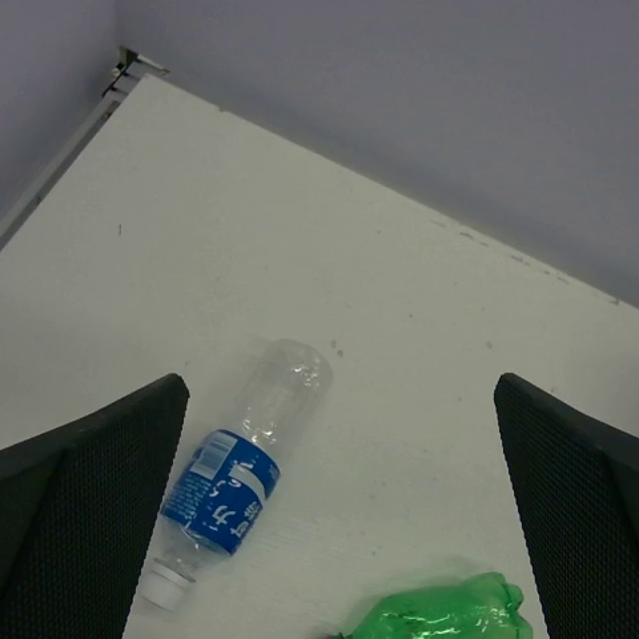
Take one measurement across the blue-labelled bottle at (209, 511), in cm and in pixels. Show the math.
Physical size ≈ 20.6 cm
Endpoints: (154, 602), (310, 348)
Apparent size = √((310 - 154)² + (602 - 348)²) = 298 px
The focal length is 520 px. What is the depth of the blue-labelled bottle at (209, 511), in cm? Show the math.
Depth = focal length · physical size / apparent size = 520 · 20.6 / 298 = 35.9 cm
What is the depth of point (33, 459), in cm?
8.4
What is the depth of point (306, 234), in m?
0.559
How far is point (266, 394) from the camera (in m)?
0.392
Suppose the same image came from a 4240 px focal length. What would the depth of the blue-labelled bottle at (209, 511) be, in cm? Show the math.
Depth = focal length · physical size / apparent size = 4240 · 20.6 / 298 = 293.1 cm
